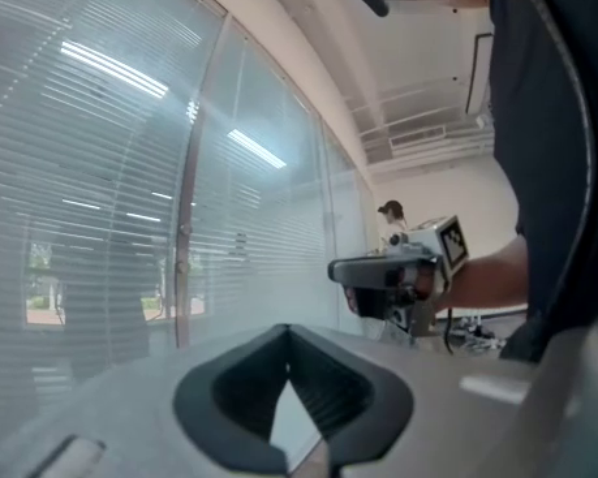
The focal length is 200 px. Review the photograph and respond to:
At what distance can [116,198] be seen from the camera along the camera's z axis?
321 millimetres

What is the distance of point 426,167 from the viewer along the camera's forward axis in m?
3.227

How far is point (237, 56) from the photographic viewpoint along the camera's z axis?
0.692 m

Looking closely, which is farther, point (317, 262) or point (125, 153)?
point (317, 262)

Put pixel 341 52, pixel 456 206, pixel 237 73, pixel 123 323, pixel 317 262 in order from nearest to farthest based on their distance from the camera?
pixel 123 323
pixel 237 73
pixel 317 262
pixel 341 52
pixel 456 206

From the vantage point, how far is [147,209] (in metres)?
0.383

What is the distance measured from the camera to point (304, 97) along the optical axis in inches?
49.68

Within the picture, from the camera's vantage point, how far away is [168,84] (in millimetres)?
420

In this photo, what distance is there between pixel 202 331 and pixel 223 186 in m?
0.440

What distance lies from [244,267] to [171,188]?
1.104 feet

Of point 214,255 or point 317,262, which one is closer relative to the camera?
point 214,255

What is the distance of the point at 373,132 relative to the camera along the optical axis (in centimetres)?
296.4

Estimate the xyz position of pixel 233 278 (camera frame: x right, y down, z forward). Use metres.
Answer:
(-0.202, 0.125, 0.591)

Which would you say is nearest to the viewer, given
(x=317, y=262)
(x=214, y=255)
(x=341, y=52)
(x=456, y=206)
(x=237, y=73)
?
(x=214, y=255)

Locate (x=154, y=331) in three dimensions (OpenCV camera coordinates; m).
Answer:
(-0.327, 0.221, 0.363)

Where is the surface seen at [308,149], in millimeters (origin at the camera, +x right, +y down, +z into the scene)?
(67, -577, 1197)

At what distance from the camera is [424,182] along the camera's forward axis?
10.651 feet

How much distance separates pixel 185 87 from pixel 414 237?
29.34 inches

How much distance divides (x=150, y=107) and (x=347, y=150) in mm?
2031

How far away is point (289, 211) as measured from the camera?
0.915m

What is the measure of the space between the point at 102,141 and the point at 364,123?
11.438ft

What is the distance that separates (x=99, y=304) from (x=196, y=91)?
26.85 inches

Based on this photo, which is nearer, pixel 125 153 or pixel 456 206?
pixel 125 153
